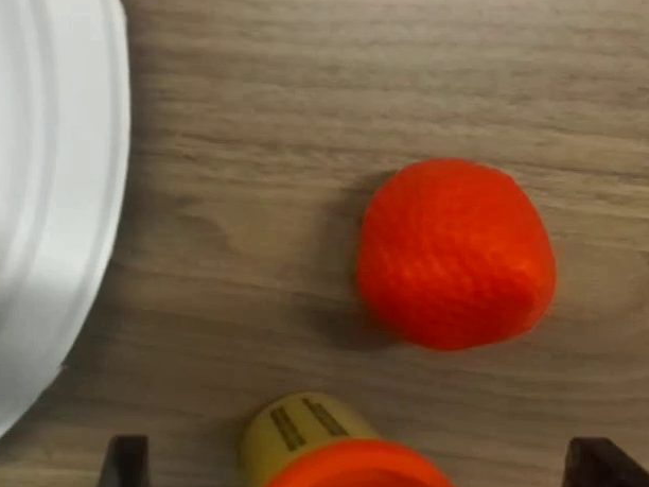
Query: If someone accidentally deleted half the image and the red-orange ball vanished, which half went, right or left?
Result: right
Query: If you kept only the pixel columns with index above width / 2, would the red-orange ball still be visible?
Result: yes
